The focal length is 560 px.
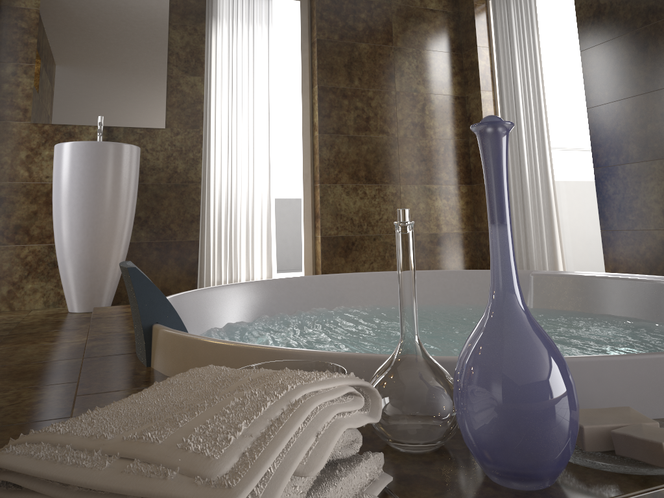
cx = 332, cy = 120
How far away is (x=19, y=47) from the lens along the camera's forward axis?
339 centimetres

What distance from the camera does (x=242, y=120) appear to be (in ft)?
12.4

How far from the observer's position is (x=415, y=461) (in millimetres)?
675

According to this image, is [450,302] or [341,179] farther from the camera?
[341,179]

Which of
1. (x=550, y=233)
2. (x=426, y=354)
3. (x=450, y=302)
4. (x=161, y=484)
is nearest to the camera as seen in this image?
(x=161, y=484)

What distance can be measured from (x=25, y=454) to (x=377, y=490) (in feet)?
1.10

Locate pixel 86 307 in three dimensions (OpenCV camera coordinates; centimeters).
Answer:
(-130, 99, 296)

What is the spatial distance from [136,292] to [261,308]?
3.25 ft

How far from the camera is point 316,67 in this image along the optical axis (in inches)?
161

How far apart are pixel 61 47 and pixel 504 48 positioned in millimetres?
2961

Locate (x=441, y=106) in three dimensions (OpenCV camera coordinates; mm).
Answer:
(867, -111, 4418)

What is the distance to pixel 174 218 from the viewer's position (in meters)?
3.53

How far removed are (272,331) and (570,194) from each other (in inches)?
119

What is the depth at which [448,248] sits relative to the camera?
4.20 meters

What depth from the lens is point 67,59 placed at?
3464 mm

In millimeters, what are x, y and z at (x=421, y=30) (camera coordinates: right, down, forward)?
(719, -720, 4484)

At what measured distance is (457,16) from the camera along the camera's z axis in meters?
4.64

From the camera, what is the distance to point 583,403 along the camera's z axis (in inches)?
31.4

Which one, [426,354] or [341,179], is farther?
[341,179]

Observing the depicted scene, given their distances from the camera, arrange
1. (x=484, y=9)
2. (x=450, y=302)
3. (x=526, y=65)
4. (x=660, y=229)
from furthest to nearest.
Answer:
(x=484, y=9)
(x=526, y=65)
(x=660, y=229)
(x=450, y=302)

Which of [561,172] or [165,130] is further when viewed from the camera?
[561,172]

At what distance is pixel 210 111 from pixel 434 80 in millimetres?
1791

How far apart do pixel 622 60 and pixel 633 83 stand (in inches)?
6.0
